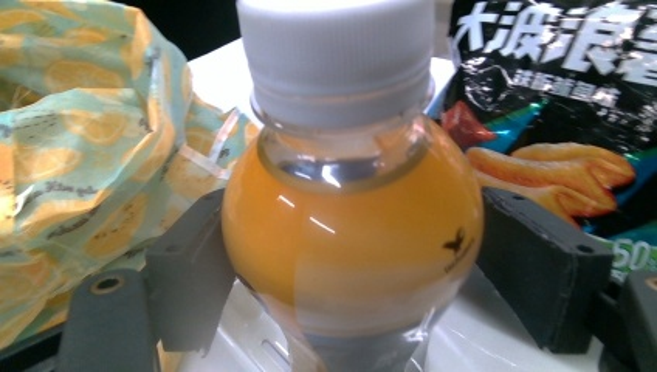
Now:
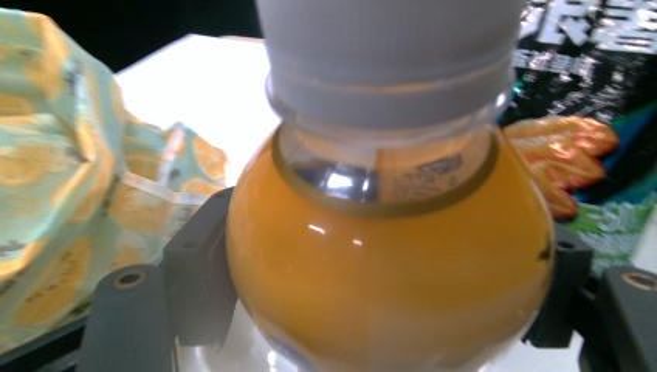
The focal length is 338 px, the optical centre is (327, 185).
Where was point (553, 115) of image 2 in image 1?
[572, 142]
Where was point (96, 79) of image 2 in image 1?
[171, 64]
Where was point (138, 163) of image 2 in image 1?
[196, 139]
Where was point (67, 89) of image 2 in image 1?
[146, 70]
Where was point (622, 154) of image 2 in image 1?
[637, 189]
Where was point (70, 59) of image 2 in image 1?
[151, 46]
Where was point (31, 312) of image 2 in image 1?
[97, 246]
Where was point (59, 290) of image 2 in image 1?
[118, 234]
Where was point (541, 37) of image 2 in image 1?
[566, 64]
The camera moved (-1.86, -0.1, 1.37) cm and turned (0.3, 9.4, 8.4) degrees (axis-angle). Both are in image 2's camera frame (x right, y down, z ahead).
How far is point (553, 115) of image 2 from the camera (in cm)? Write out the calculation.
Same point in image 1: (572, 142)
Lens distortion: small
Without the rotation = (572, 142) rotated by (-0.3, -9.4, -8.4) degrees = (488, 120)
Disparity in x = 488 - 553 = -65 px
Pixels from centre = 488 - 327 = 161 px
Depth = (focal length * move right - pixels from centre * move ahead) / disparity = (338 * (-1.86) - 161 * 1.37) / (-65) = (-628.68 - 220.57) / (-65) = -849.25 / (-65) = 13.1 cm
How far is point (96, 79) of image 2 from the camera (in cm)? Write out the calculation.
Same point in image 1: (171, 64)
Lens distortion: small
Without the rotation = (171, 64) rotated by (-0.3, -9.4, -8.4) degrees = (80, 85)
Disparity in x = 80 - 96 = -16 px
Pixels from centre = 80 - 327 = -247 px
Depth = (focal length * move right - pixels from centre * move ahead) / disparity = (338 * (-1.86) - (-247) * 1.37) / (-16) = (-628.68 - (-338.39)) / (-16) = -290.29 / (-16) = 18.1 cm
